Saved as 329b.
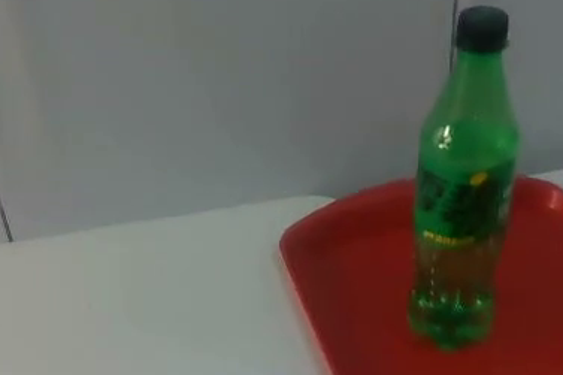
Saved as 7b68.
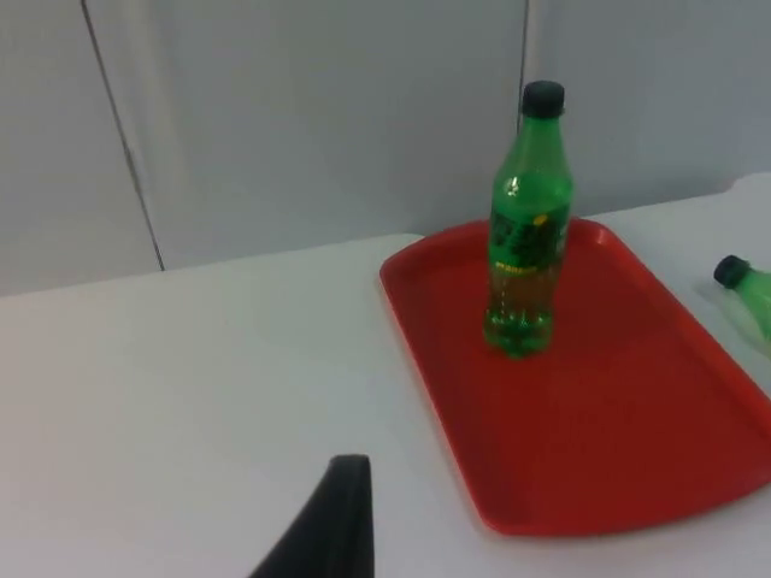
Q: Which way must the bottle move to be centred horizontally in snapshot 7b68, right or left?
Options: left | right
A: left
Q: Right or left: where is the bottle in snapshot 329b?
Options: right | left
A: right
